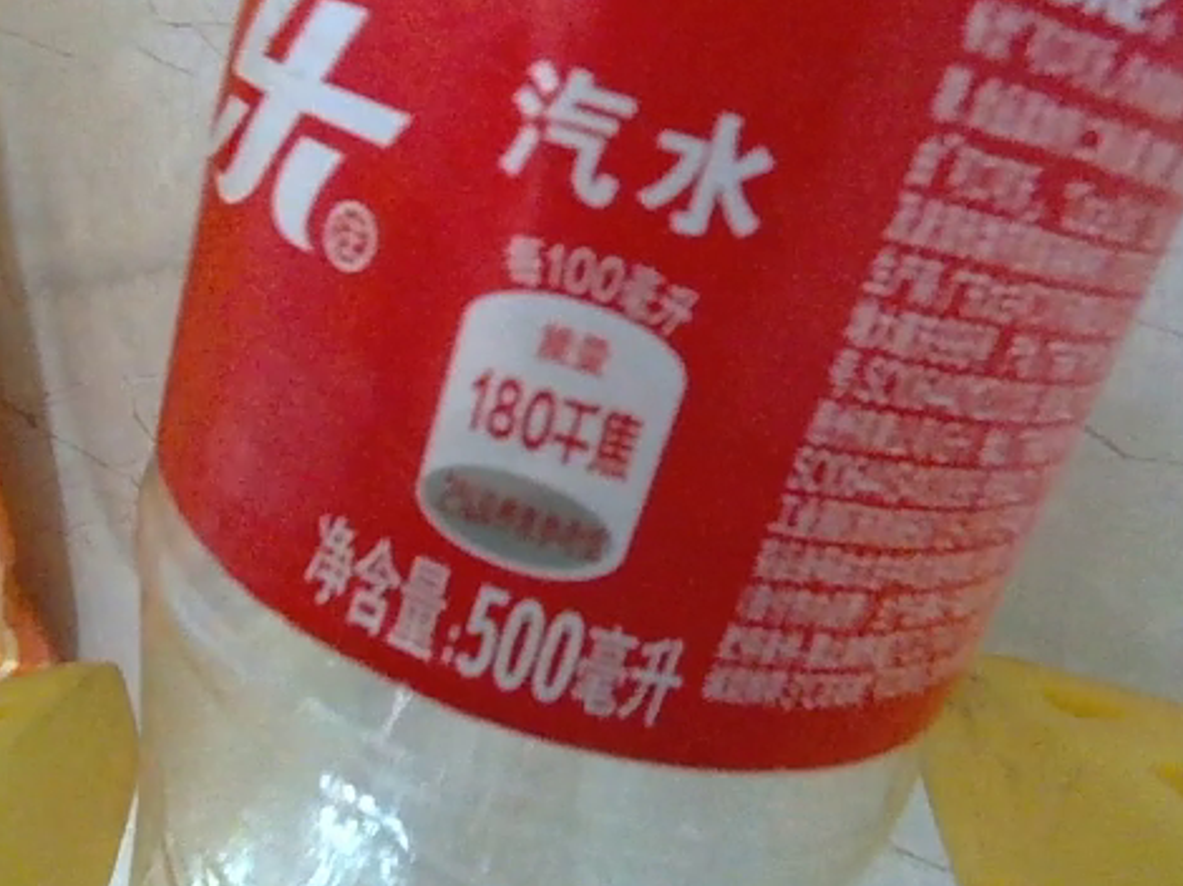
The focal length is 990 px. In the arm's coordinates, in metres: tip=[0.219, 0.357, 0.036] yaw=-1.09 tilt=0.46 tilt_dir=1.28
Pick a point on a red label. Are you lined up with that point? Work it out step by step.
Red label: pixel (726, 109)
Going straight down, the gripper lands at: (525, 711)
Error right in the picture ≈ 0.024 m
Error up in the picture ≈ 0.052 m
Picture right, in the arm's axes = (cos(yaw), sin(yaw)) = (cos(-1.09), sin(-1.09)) = (0.462, -0.887)
Picture up, in the arm's axes = (-sin(yaw), cos(yaw)) = (0.887, 0.462)
Move = error right × picture right + error up × picture up = 0.024 × (0.462, -0.887) + 0.052 × (0.887, 0.462) = (0.057, 0.003) m
Goal = tip + move = (0.219, 0.357) + (0.057, 0.003) = (0.276, 0.360) m
Distance to move = √(0.057² + 0.003²) = 0.057 m
Lined up (within 0.02 m)? 0.057 ≥ 0.02, so no
